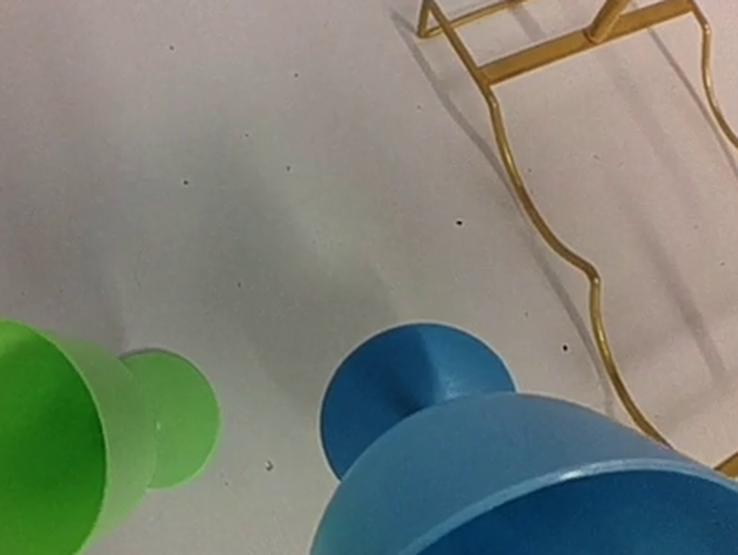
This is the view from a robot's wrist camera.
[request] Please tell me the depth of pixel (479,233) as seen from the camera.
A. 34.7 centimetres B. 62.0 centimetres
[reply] A. 34.7 centimetres
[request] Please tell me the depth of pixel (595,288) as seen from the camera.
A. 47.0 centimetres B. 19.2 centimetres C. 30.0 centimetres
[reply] C. 30.0 centimetres
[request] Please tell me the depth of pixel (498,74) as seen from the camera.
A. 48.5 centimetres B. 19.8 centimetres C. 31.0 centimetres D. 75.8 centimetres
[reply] C. 31.0 centimetres
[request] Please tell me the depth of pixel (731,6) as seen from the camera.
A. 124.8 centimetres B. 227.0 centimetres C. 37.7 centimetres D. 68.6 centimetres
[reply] C. 37.7 centimetres
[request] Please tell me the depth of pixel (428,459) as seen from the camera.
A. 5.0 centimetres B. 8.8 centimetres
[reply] B. 8.8 centimetres
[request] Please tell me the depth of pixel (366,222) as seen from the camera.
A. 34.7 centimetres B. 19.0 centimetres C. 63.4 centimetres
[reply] A. 34.7 centimetres
